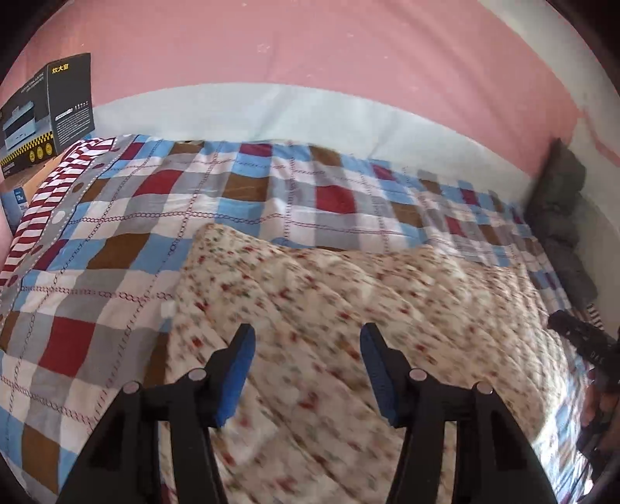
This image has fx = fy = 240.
In camera coordinates, pixel x=274, y=226 has a depth of 332 mm.
In camera coordinates, pixel x=226, y=154 has a depth of 424 mm.
In camera coordinates, pixel x=196, y=99 has a depth of 414 mm.
